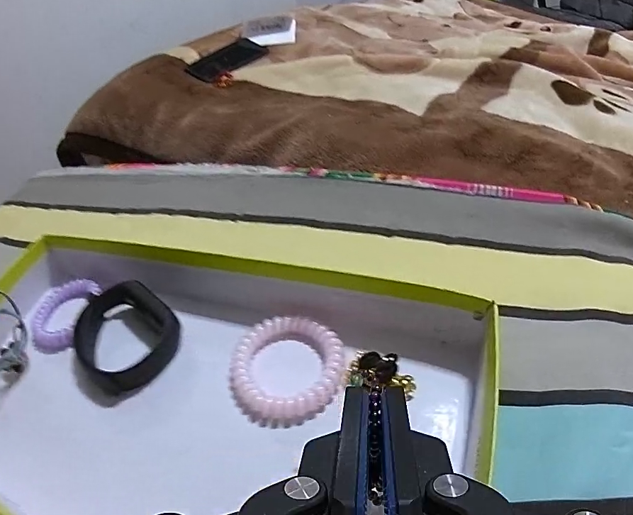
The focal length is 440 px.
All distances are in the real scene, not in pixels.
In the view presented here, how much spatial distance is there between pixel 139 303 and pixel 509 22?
1.282 meters

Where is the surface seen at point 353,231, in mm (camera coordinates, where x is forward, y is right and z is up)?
(262, 22, 16)

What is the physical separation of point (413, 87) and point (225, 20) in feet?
4.337

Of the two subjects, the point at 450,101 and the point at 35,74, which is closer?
the point at 450,101

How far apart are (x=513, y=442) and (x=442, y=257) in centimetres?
11.5

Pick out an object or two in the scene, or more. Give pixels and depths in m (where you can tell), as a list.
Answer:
- black wristband (128, 337): 0.216 m
- purple spiral hair tie (61, 312)
- pink spiral hair tie (288, 369)
- thin grey cord bracelet (15, 360)
- dark beaded bracelet (376, 440)

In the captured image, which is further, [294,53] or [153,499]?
[294,53]

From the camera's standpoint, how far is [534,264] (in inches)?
8.85

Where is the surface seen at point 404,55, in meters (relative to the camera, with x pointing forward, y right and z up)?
(0.726, 0.150, 0.371)

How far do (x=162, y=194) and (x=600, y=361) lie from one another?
1.031 ft

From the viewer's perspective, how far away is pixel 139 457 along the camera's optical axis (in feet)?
0.530

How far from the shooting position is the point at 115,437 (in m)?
0.170

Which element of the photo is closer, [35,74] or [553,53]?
[553,53]

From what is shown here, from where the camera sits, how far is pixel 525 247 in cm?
23.6

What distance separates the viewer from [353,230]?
26.3 centimetres

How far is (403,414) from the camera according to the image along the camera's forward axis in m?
0.102

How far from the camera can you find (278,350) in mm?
197

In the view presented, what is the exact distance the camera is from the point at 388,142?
1.515 ft
